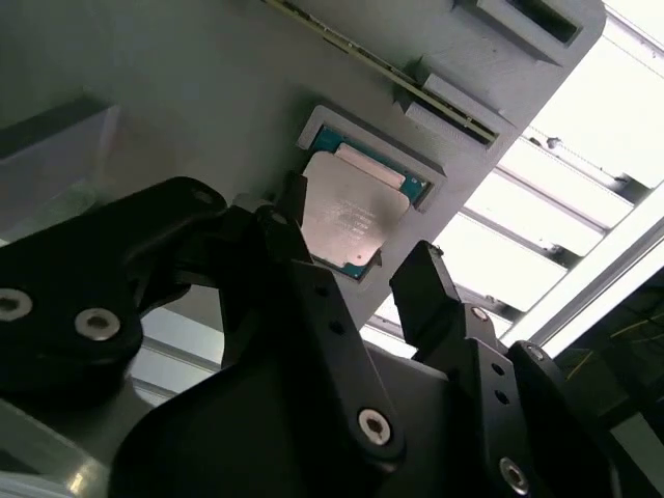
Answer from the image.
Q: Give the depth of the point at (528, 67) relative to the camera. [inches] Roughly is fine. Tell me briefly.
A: Estimated at 6 inches.
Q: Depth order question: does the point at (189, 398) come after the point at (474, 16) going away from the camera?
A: No
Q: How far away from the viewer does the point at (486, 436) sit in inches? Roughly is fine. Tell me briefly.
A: It's about 3 inches away.
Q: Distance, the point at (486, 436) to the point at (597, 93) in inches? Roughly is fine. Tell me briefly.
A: About 6 inches.
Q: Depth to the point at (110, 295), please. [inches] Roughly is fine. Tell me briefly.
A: 3 inches.
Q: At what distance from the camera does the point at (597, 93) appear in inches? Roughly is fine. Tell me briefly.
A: Looks like 6 inches.
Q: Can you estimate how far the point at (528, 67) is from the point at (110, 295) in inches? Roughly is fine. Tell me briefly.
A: It's about 6 inches.
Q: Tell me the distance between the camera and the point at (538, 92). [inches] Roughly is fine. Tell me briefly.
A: Depth: 6 inches.
